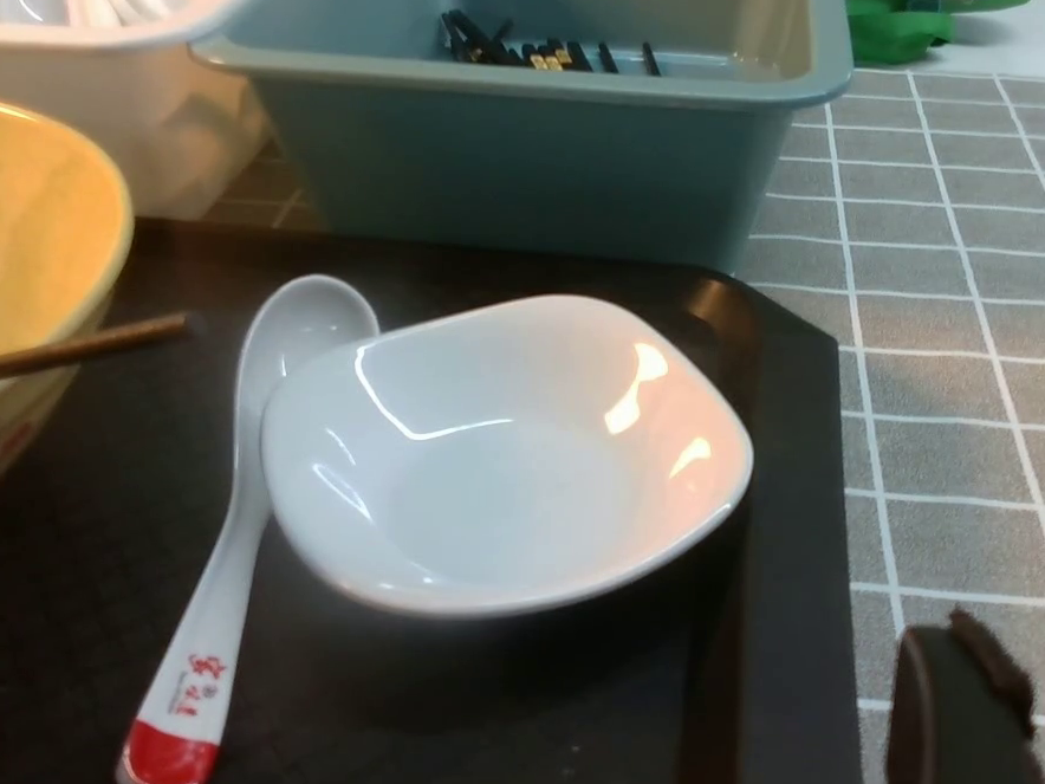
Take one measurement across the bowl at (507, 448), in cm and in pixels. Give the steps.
Physical size ≈ 12.5 cm
Edge pixels: (276, 518), (728, 405)
Size in the image = √((728 − 276)² + (518 − 405)²) = 466 px
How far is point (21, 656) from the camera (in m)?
0.273
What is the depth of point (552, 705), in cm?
26.5
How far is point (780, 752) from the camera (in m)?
0.223
